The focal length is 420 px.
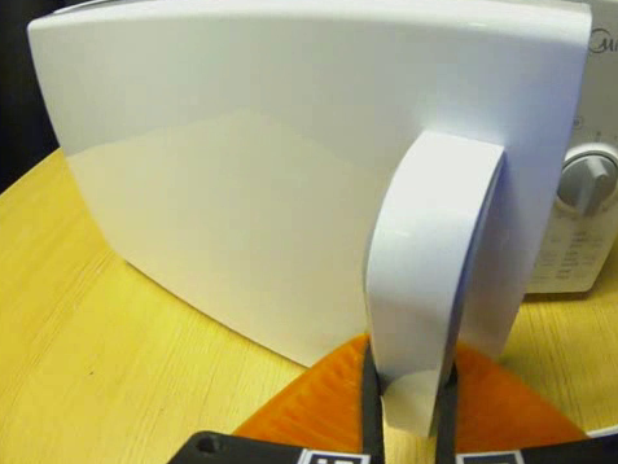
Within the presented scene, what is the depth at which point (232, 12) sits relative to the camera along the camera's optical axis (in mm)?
98

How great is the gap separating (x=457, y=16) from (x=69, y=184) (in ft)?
1.905

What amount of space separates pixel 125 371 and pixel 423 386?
10.01 inches

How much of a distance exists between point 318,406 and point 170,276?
0.655 ft

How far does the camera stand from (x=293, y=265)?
161 mm

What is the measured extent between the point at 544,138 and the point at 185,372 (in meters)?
0.283

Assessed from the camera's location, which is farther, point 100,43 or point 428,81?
point 100,43

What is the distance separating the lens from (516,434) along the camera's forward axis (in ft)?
0.259

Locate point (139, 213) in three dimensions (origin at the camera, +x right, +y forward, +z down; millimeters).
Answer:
(-101, 230, -9)

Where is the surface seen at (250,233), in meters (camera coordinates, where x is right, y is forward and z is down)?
(-0.023, 0.164, 0.001)

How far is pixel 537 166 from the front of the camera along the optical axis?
80 millimetres

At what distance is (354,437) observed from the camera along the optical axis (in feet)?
0.286

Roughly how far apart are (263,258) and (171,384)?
0.562ft

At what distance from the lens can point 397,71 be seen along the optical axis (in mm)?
83

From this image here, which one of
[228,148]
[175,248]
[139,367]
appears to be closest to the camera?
[228,148]

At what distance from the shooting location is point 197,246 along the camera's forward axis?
207 mm

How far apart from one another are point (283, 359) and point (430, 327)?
0.681 feet

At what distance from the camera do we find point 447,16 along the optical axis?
6.9 cm

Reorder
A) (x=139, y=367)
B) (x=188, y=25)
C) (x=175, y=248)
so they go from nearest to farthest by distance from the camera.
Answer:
(x=188, y=25) → (x=175, y=248) → (x=139, y=367)

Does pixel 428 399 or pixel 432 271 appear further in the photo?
pixel 428 399

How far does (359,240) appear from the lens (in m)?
0.128

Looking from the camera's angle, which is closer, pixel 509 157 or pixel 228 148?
pixel 509 157

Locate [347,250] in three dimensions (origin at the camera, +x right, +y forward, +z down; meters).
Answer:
(0.012, 0.134, 0.007)
